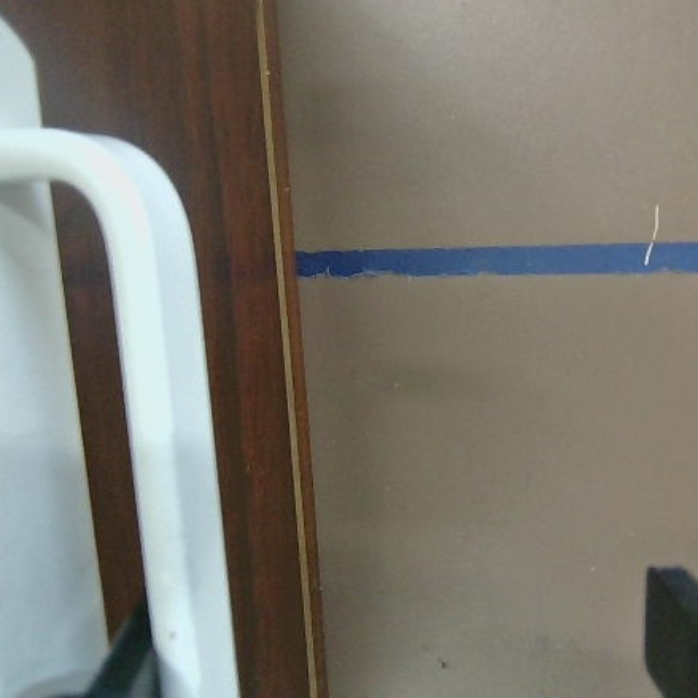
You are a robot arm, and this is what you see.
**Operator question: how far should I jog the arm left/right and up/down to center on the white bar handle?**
Left 48 mm; up 82 mm

